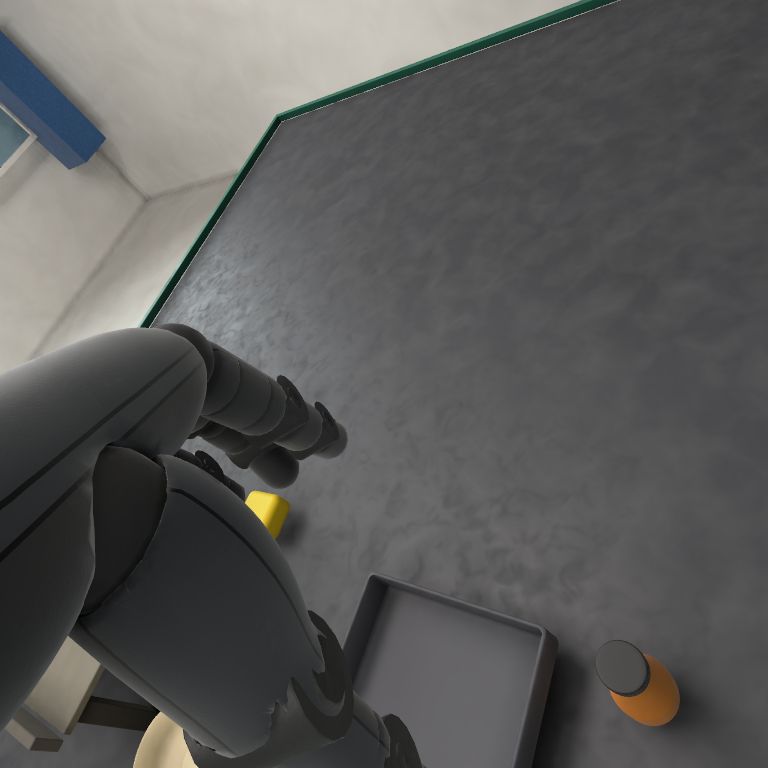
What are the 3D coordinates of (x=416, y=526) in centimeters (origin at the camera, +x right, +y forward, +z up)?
(4.0, 68.4, -17.6)

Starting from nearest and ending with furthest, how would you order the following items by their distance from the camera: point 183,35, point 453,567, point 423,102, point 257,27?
1. point 453,567
2. point 423,102
3. point 257,27
4. point 183,35

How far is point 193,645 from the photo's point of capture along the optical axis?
3.18 inches

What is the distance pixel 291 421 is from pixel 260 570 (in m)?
0.083

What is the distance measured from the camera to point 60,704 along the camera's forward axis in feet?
2.082

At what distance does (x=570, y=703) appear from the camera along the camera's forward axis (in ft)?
1.654

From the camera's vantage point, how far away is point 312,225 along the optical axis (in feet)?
4.064

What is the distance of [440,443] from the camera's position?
73.6cm

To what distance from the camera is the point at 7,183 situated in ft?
12.943

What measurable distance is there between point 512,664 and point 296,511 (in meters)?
0.376

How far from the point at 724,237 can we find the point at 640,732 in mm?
567

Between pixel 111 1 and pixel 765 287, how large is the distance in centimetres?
388.2

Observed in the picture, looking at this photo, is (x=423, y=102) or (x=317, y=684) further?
(x=423, y=102)

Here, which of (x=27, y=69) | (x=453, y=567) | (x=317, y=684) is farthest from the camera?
(x=27, y=69)

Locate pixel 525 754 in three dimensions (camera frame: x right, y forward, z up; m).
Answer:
(0.117, 0.460, -0.307)

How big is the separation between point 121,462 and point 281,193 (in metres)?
1.437

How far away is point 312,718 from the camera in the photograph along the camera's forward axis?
0.091 m

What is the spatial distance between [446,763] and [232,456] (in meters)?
0.453

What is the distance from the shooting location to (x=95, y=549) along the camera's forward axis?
0.074m

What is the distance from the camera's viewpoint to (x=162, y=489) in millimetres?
84

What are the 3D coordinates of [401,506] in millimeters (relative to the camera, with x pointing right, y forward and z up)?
(22, 711, -157)

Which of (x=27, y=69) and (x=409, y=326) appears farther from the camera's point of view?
(x=27, y=69)

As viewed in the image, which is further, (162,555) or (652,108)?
(652,108)
